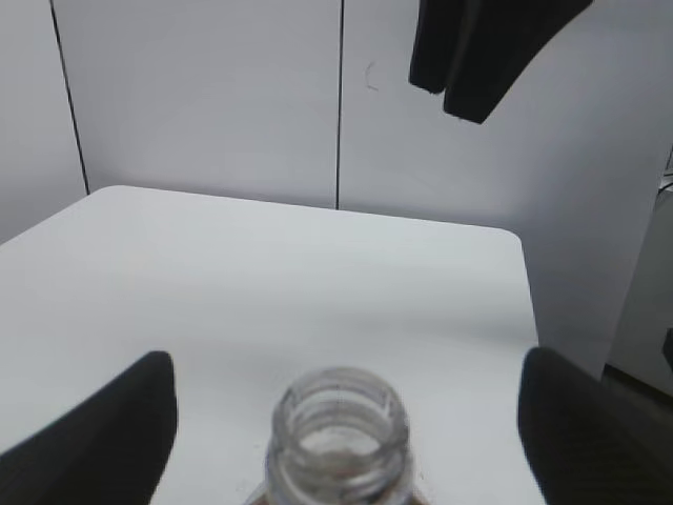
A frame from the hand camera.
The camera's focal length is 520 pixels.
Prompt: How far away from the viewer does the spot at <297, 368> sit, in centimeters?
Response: 39.5 cm

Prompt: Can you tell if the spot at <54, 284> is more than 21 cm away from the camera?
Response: Yes

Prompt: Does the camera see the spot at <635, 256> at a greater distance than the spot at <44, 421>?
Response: Yes

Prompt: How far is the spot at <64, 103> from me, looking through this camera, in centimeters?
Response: 68.5 cm

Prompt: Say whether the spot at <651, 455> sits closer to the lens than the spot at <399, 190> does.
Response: Yes

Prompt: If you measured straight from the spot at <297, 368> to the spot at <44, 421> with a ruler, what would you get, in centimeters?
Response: 17.2 cm

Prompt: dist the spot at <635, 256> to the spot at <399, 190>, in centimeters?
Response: 27.8 cm

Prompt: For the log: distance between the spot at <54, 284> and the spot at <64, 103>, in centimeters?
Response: 30.5 cm

